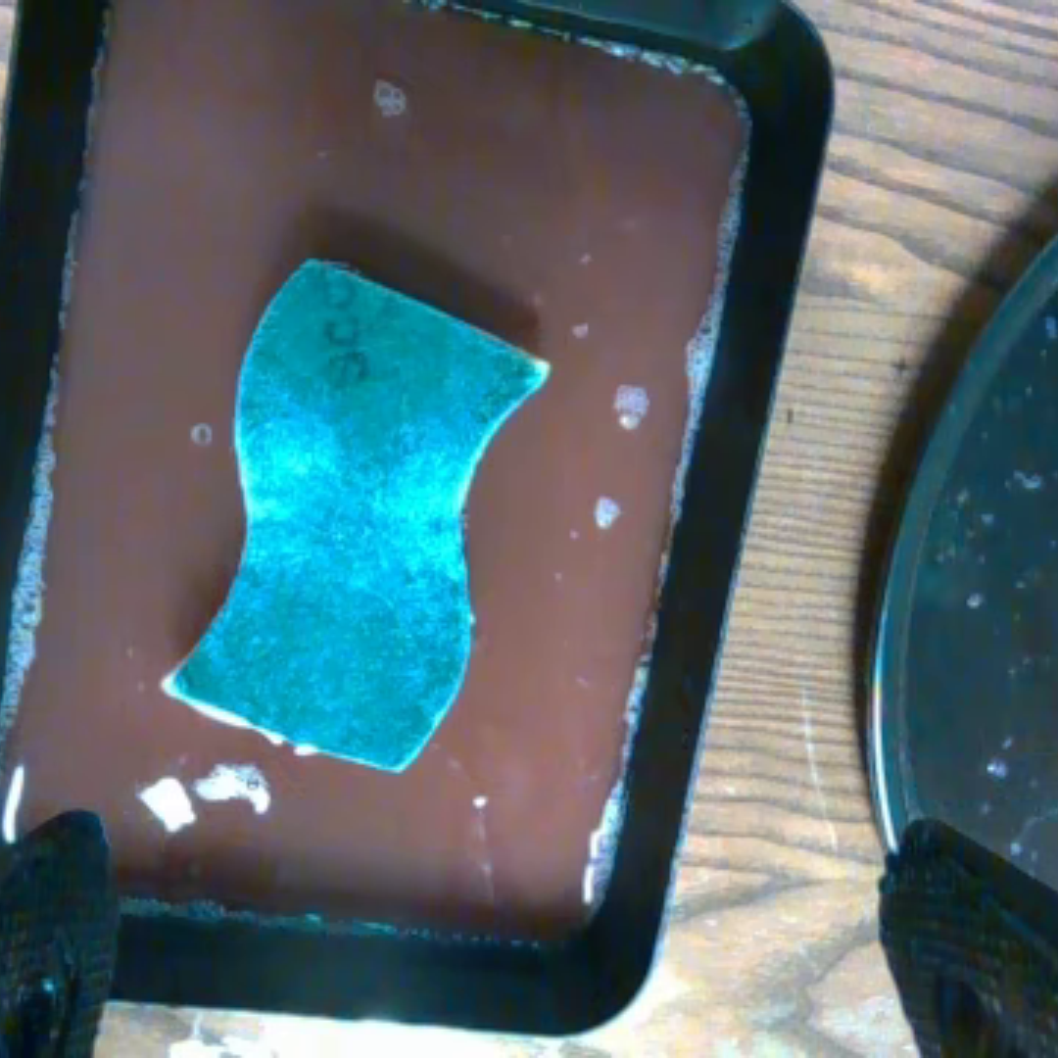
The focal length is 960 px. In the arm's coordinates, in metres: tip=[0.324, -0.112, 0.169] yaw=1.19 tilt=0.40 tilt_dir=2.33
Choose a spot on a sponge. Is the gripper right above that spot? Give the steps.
Sponge: at (354, 509)
Spot straight below the gripper: (393, 605)
Offset right in the image: about -0.010 m
Offset up in the image: about 0.024 m
Image right, in the arm's axes = (cos(yaw), sin(yaw)) = (cos(1.19), sin(1.19)) = (0.372, 0.928)
Image up, in the arm's axes = (-sin(yaw), cos(yaw)) = (-0.928, 0.372)
Move = offset right * image right + offset up * image up = -0.010 * (0.372, 0.928) + 0.024 * (-0.928, 0.372) = (-0.026, 0.000) m
Target = tip + move = (0.324, -0.112) + (-0.026, 0.000) = (0.298, -0.112) m
Distance to move = sqrt((-0.026)^2 + 0.000^2) = 0.026 m
Lined up (within 0.02 m)? 0.026 >= 0.02, so no
